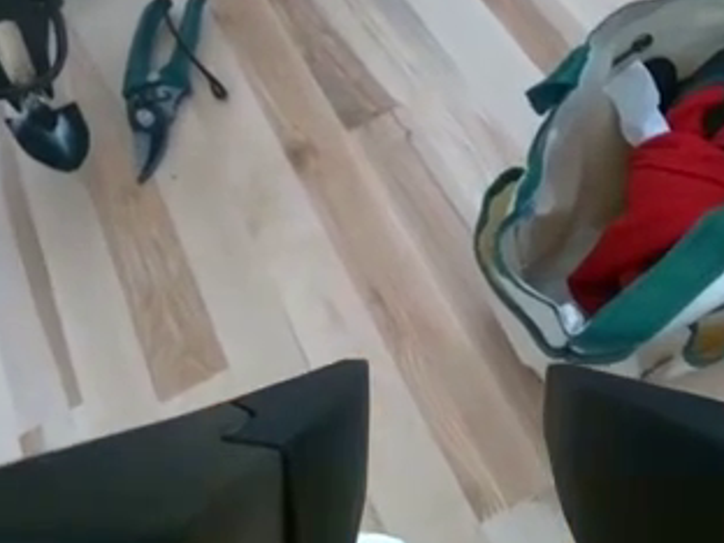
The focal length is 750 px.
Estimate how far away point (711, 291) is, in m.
0.280
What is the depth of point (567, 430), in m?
0.101
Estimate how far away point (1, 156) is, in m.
0.559
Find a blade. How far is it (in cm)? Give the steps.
Pixel: (45, 128)
Edge pixels: (33, 101), (75, 167)
Span in the image = sqrt((75 - 33)^2 + (167 - 101)^2) = 78 px
True span ≈ 5.0 cm
Distance = focal length * true span / span in the image = 750 * 5.0 / 78 = 48.1 cm
